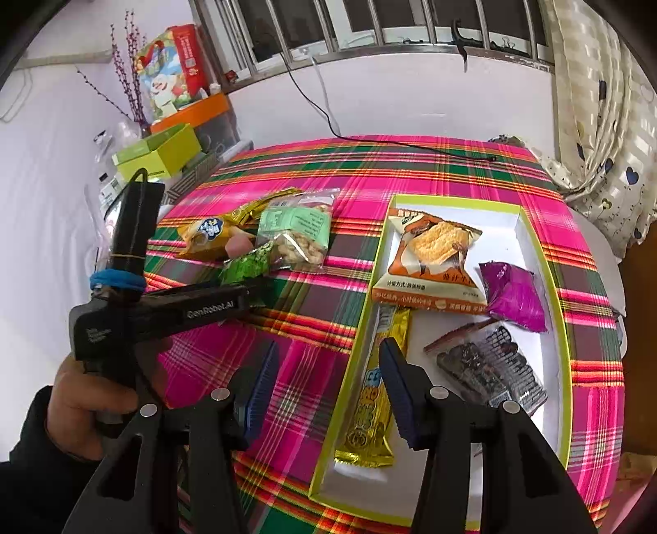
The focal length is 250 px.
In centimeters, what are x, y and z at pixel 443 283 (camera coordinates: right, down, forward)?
(8.2, 0.3, 16.7)

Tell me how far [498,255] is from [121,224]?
0.311 metres

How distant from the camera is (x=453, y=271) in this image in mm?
161

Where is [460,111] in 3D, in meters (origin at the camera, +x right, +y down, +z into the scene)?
(0.348, -0.441, 0.488)

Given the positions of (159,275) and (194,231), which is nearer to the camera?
(194,231)

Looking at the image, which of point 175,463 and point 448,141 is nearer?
point 175,463

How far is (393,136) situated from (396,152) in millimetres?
95

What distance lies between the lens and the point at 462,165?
1.134 ft

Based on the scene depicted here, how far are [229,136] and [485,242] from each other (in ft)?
2.857

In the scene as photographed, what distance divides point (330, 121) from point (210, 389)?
0.751 metres

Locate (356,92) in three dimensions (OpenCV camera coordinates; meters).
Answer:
(0.079, -0.520, 0.561)

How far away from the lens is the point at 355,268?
0.248 meters

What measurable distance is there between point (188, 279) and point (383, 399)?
284 millimetres

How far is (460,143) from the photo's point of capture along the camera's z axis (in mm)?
406

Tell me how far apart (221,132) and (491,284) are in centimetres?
89.0

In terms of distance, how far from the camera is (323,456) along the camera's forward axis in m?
0.119

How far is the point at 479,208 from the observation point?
228 mm

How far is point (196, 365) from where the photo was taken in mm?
213

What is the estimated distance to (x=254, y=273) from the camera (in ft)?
0.746

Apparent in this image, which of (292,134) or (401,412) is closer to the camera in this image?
(401,412)

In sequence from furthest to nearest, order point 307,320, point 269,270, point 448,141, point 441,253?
point 448,141
point 269,270
point 307,320
point 441,253

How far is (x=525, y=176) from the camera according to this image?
0.984 ft

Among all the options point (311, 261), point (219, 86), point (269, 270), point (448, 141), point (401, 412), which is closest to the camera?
point (401, 412)
